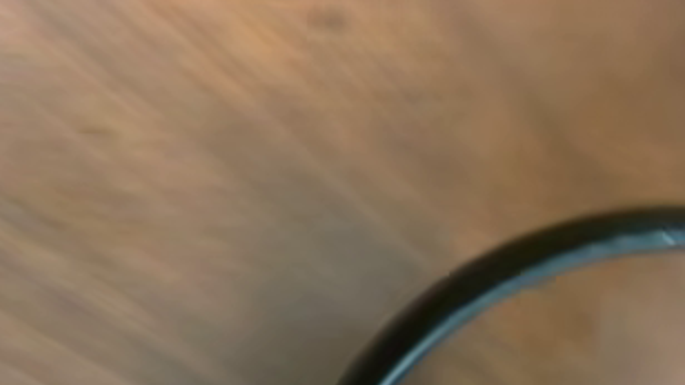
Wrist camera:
Q1. More than 450 millimetres between the camera and point <348, 199>?
A1. no

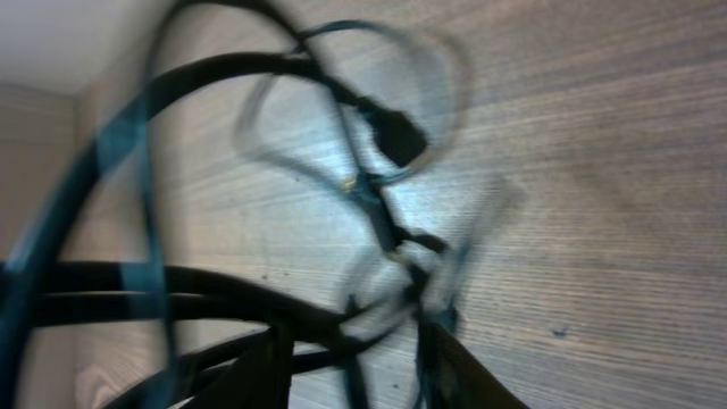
Q2. More than 590 millimetres between the camera and point <443, 290>?
A2. no

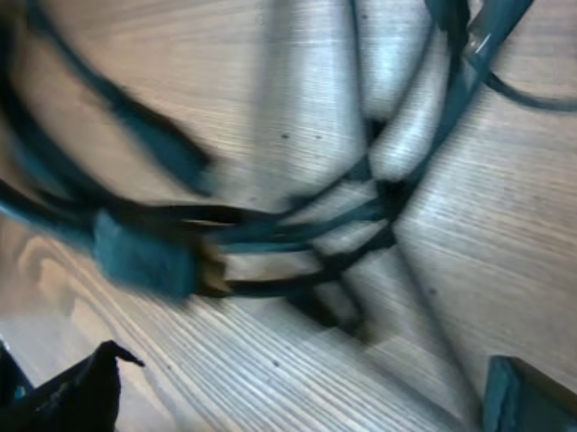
Q3. More than 530 millimetres between the camera and point <364, 426>?
A3. no

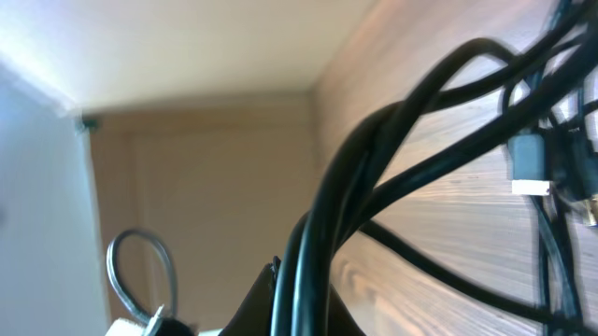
Q4. More than 300 millimetres between the camera and point <217, 34>?
A4. yes

